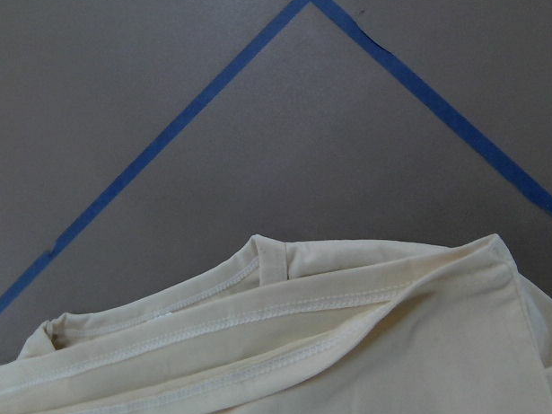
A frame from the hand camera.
**Estimate the distance that separates point (428, 167) and point (144, 272).
Options: 12.5 cm | 31.1 cm | 19.7 cm**
19.7 cm

**Could you estimate how far point (416, 57) is from the camera?
Options: 53.2 cm | 76.4 cm | 37.0 cm | 25.7 cm**
25.7 cm

**Depth check: is point (476, 64) in front of point (144, 272) from the camera's point of view?
Options: No | Yes**
Yes

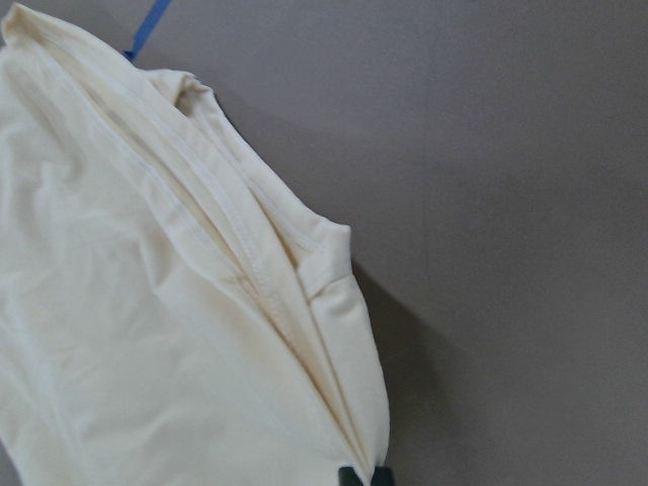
**Estimate the distance that separates point (484, 264) and point (439, 460).
Options: 33.0 cm | 19.0 cm | 11.0 cm**
11.0 cm

**Could you estimate how far point (336, 279) is from the camera?
Options: 40.9 cm | 23.6 cm**
23.6 cm

**Depth check: is point (485, 415) in front of point (108, 142) from the camera's point of view?
Options: No | Yes**
Yes

